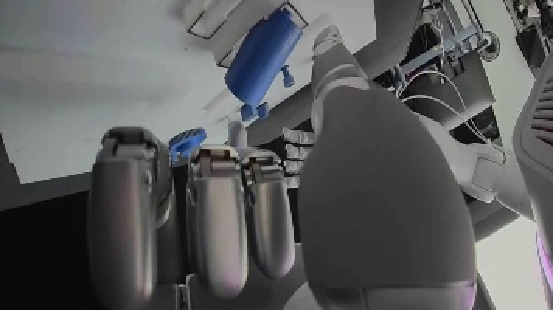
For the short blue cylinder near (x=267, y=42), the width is 30 mm.
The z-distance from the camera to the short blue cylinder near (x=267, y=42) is 134 mm.
